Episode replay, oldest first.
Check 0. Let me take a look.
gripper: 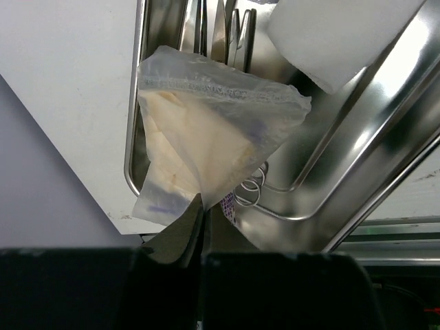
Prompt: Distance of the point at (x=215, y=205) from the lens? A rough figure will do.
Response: 12 cm

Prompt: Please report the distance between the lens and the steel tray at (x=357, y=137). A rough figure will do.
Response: 18 cm

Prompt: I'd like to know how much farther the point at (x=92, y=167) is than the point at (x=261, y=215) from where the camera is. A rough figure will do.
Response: 5 cm

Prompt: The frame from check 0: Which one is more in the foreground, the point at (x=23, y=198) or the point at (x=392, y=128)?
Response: the point at (x=392, y=128)

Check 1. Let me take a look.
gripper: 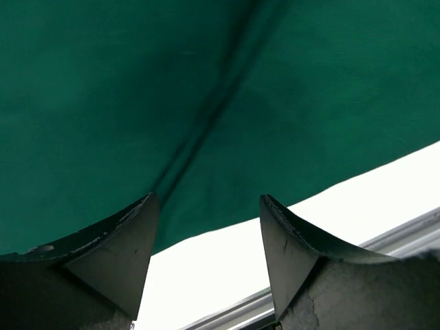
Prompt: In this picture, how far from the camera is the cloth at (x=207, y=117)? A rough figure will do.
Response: 19 cm

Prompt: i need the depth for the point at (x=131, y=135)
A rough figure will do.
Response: 19 cm

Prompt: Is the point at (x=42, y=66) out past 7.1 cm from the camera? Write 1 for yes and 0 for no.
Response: 1

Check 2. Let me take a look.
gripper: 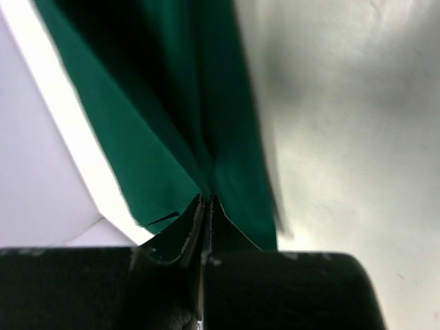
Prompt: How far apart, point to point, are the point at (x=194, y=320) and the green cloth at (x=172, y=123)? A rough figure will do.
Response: 17 cm

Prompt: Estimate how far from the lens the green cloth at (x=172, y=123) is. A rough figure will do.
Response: 23 cm

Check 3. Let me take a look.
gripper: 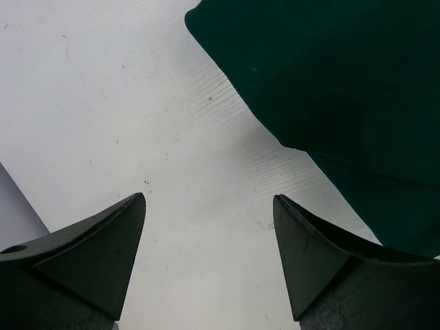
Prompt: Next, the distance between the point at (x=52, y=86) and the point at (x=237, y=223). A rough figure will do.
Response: 24 cm

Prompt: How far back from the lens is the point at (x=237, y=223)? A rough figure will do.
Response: 27 cm

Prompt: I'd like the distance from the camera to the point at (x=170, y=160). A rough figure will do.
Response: 27 cm

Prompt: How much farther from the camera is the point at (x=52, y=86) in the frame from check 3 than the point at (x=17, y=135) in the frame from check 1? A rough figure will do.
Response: 11 cm

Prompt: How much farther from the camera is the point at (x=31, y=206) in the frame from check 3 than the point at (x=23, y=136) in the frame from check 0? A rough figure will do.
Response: 9 cm

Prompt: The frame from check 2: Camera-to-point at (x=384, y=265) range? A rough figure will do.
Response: 20 cm

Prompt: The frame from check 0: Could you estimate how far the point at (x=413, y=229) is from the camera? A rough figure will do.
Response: 22 cm

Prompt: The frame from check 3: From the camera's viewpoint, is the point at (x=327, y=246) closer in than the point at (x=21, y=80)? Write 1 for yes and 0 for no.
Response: 1

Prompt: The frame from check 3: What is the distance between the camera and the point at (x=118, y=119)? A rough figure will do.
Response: 27 cm

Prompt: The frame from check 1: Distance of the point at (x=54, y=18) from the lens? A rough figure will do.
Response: 15 cm

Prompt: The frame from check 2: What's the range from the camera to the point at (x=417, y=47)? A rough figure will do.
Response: 12 cm

